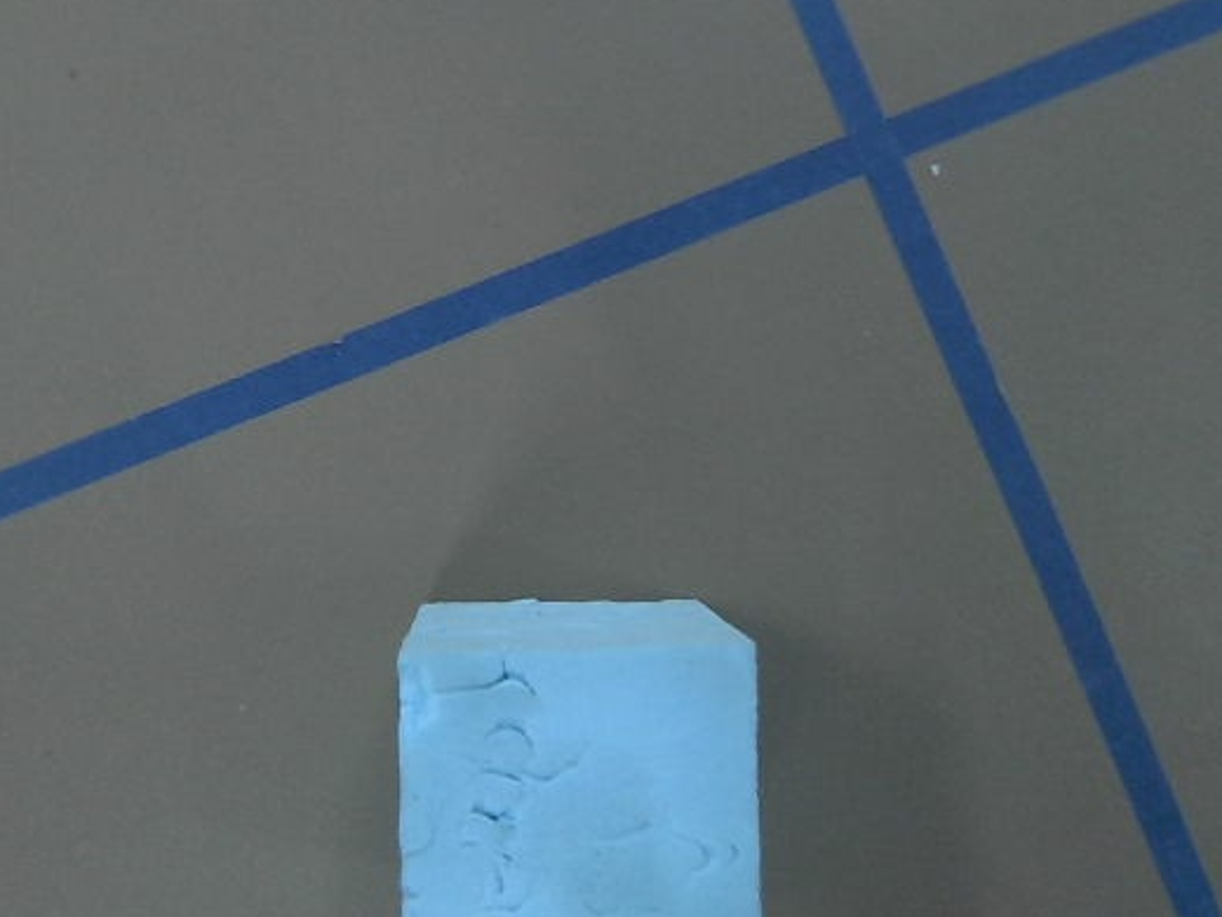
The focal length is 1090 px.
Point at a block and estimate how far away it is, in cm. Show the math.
Location: (581, 788)
Edges: (400, 780), (757, 780)
Size in pixels = 757 - 400 = 357 px
Real size ≈ 5.9 cm
Distance = focal length × real size / size in pixels = 1090 × 5.9 / 357 = 18.0 cm
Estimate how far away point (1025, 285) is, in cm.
25.2
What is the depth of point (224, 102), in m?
0.24
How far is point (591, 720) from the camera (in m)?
0.18
